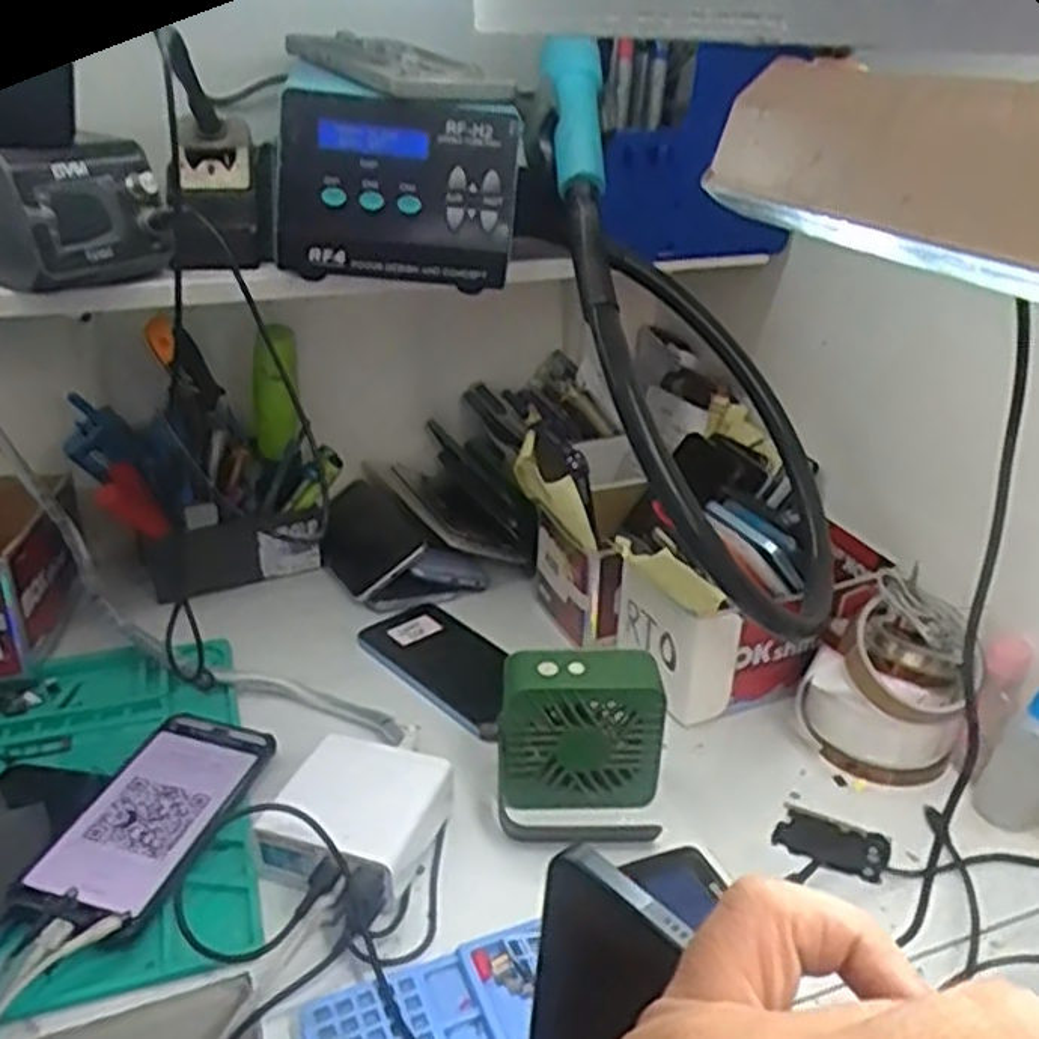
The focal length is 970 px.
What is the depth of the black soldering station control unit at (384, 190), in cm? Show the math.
Edges: (278, 176), (517, 176)
Actual size across the line of sight ~ 15.8 cm
Size in pixels = 517 - 278 = 239 px
Distance from the camera = focal length * actual size / size in pixels = 970 * 15.8 / 239 = 64.1 cm
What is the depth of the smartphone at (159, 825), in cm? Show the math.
Edges: (239, 726), (65, 919)
Actual size across the line of sight ~ 15.2 cm
Size in pixels = sqrt((239 - 65)**2 + (919 - 726)**2) = 260 px
Distance from the camera = focal length * actual size / size in pixels = 970 * 15.2 / 260 = 56.7 cm
